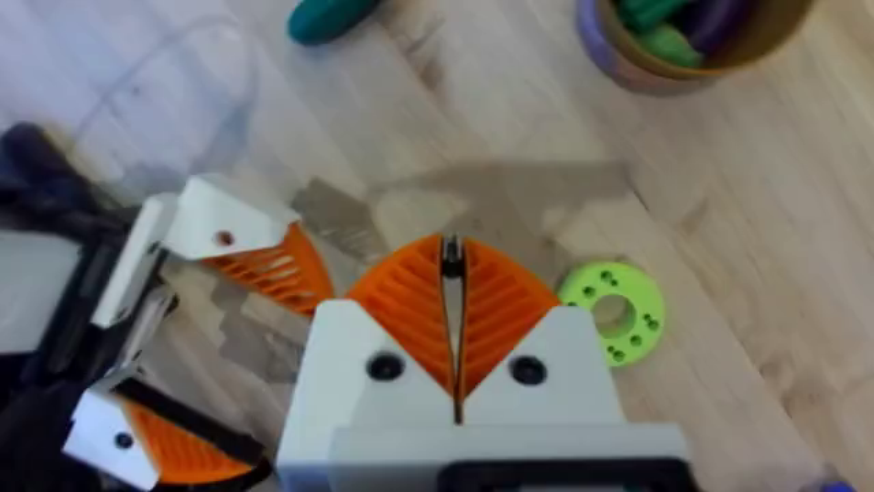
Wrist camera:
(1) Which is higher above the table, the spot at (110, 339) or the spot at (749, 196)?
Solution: The spot at (110, 339)
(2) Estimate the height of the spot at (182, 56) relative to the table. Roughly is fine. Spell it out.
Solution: Zero centimetres
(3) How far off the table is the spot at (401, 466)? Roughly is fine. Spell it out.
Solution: Thirty-six centimetres
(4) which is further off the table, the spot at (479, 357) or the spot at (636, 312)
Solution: The spot at (479, 357)
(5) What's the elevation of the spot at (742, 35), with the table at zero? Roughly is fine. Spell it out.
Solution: Five centimetres
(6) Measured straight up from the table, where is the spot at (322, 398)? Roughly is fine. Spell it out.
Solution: Thirty-four centimetres
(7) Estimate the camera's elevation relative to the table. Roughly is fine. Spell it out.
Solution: Forty-four centimetres
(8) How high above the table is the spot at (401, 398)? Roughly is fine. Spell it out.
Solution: Thirty-four centimetres
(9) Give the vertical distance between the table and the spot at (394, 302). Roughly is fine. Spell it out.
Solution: Thirty-one centimetres
